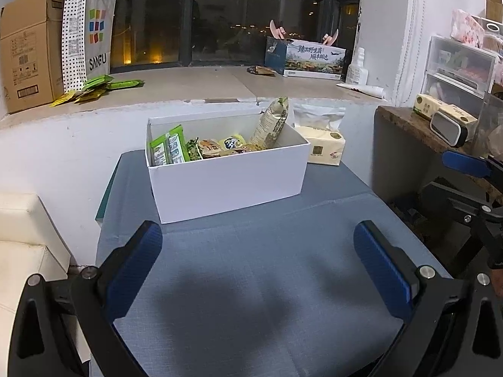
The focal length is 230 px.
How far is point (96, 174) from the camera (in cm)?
54.8
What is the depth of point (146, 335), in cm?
19.3
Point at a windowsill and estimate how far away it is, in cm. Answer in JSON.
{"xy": [188, 85], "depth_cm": 67.8}
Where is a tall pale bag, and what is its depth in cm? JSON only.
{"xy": [273, 121], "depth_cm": 47.6}
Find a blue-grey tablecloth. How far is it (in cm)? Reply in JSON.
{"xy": [264, 271], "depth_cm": 30.6}
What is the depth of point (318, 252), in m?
0.34
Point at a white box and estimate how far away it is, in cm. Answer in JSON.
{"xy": [226, 184], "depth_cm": 37.4}
